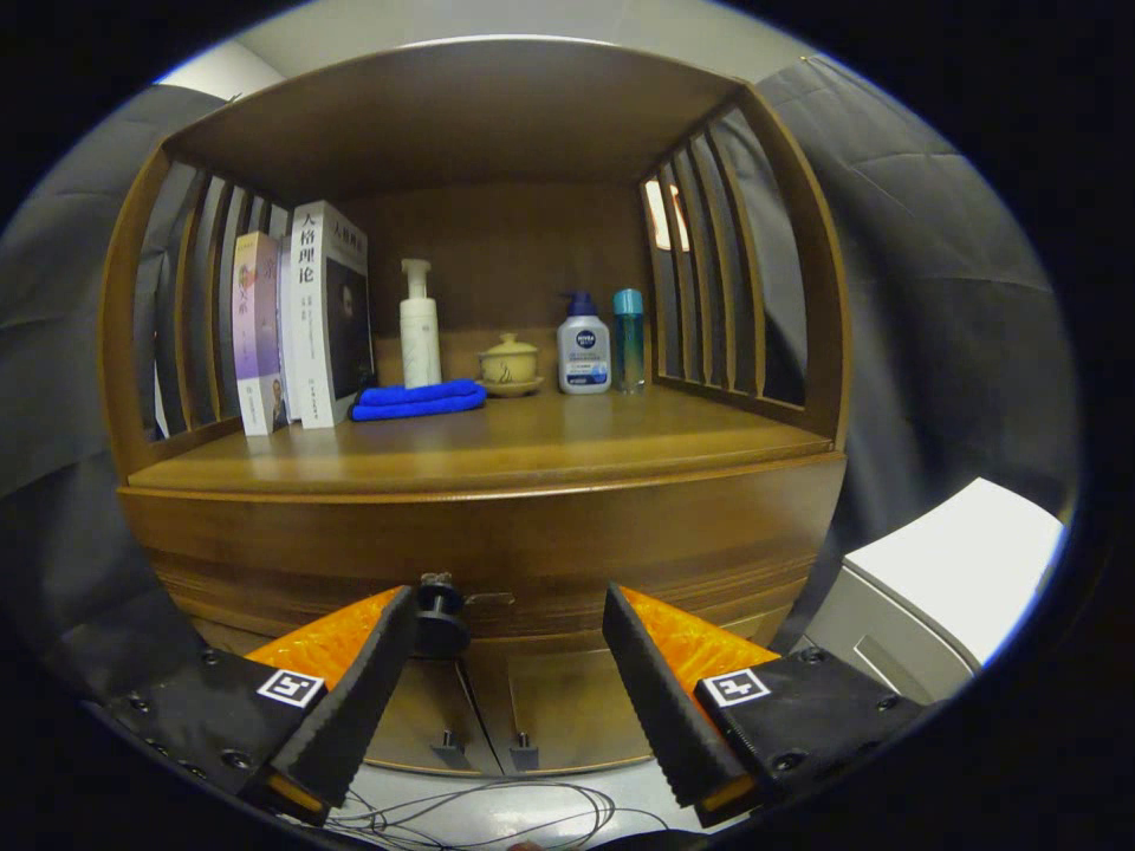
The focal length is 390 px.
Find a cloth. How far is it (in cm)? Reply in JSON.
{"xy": [427, 403], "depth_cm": 36.6}
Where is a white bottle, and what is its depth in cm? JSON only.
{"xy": [416, 309], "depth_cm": 39.8}
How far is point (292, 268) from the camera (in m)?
0.291
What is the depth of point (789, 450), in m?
0.204
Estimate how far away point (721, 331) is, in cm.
33.6
